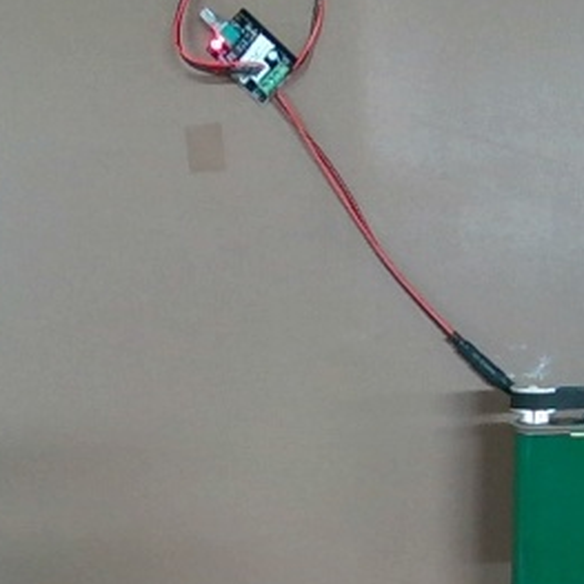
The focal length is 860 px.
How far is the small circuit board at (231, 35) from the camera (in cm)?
53.2
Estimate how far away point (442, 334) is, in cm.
56.4
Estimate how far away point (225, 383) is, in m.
0.569
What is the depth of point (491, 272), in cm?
55.8
